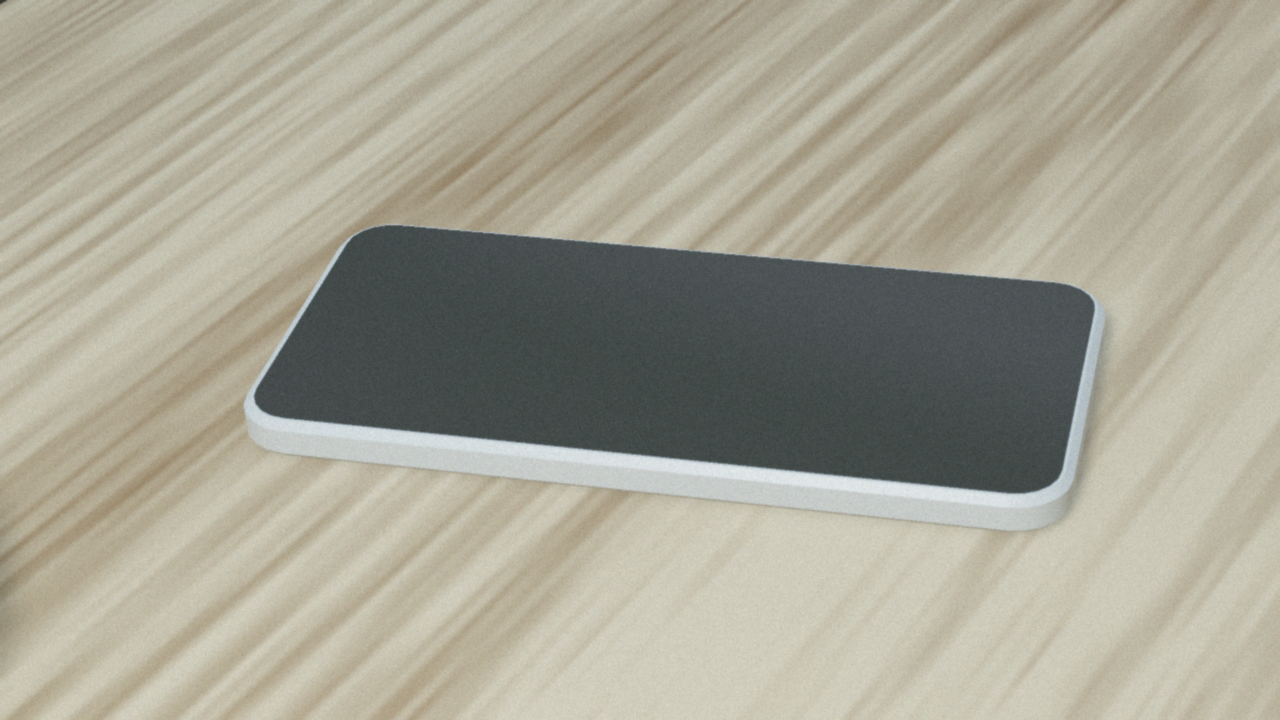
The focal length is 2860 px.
What's the camera's distance to the point at x=826, y=482? Use a full sentence.
The z-distance from the camera to the point at x=826, y=482 is 51.1 centimeters.
What distance separates the phone @ x=691, y=375 from the camera? Use a full sentence.
The estimated depth of the phone @ x=691, y=375 from the camera is 54.0 centimeters.
Which one is closer up, the point at x=534, y=514 or the point at x=1046, y=65? Use a full sentence.
Comparing the point at x=534, y=514 and the point at x=1046, y=65, the smaller distance from the camera belongs to the point at x=534, y=514.
what is distance of the point at x=555, y=560 to the camera
Use a full sentence.
From where the picture was taken, the point at x=555, y=560 is about 50.8 centimeters away.
In the actual world, the phone @ x=691, y=375 is how far from the point at x=534, y=514? Use a full sentence.
A string stretched from the phone @ x=691, y=375 to the point at x=534, y=514 would measure 4.4 centimeters.
Range to the point at x=930, y=383? Use a full sentence.
Along the camera's viewing axis, the point at x=930, y=383 is 53.5 centimeters out.
